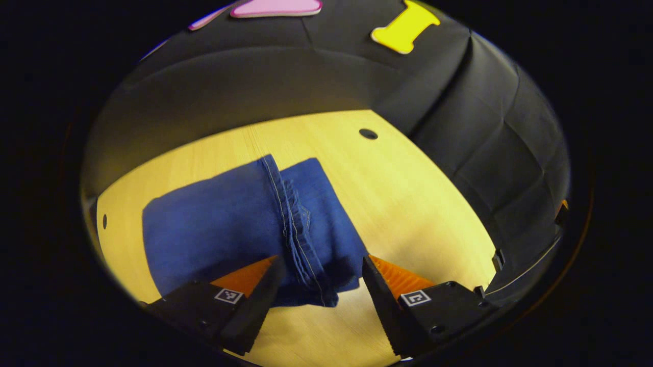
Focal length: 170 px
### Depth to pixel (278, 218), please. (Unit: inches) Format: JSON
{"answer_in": 7.2}

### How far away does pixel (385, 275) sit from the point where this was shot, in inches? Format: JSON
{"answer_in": 3.7}

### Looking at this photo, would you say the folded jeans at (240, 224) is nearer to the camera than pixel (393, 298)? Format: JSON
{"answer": false}

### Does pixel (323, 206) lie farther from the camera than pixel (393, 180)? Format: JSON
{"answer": false}

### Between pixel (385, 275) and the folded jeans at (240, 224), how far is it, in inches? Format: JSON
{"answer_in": 6.4}

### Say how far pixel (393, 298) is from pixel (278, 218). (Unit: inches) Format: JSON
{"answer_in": 6.0}

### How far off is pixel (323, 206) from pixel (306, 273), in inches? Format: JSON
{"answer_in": 3.8}

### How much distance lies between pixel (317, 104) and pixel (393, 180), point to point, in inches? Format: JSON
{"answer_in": 10.3}

